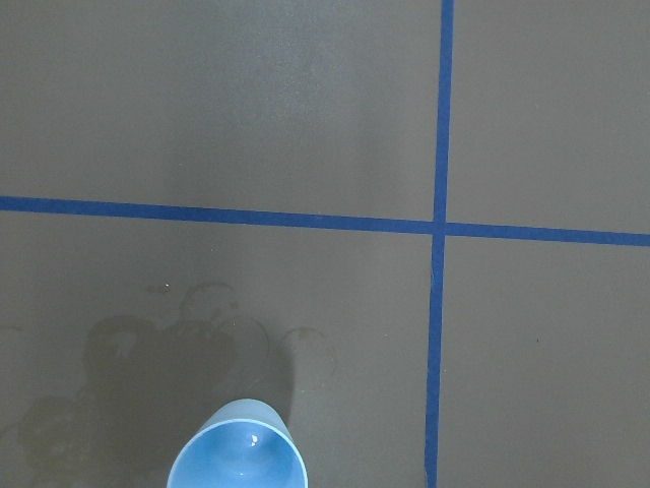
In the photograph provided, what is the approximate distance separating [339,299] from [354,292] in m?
0.013

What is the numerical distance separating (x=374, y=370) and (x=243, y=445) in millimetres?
109

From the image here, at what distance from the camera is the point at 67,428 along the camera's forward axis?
32.2 cm

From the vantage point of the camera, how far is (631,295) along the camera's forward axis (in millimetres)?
377

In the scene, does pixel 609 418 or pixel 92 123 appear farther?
pixel 609 418

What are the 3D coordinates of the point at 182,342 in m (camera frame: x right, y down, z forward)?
(-0.102, 0.071, 0.334)

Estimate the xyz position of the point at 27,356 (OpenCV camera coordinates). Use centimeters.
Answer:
(-20.4, 7.8, 32.1)

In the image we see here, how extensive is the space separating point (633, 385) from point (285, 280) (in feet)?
0.954

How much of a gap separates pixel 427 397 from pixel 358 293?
3.71 inches

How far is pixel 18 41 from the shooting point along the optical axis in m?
0.329

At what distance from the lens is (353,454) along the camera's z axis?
0.345 meters

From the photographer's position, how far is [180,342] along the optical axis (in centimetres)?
33.4

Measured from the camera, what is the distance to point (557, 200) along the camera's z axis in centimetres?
37.2

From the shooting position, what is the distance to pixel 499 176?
36.7 centimetres

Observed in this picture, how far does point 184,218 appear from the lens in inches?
13.30

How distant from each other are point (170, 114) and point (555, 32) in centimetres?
31.1

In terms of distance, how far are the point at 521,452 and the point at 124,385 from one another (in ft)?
0.985

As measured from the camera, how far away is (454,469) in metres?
0.354

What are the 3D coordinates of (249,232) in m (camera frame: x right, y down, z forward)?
(-0.055, -0.007, 0.343)

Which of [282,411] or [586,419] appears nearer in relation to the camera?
[282,411]

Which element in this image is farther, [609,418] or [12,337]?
[609,418]
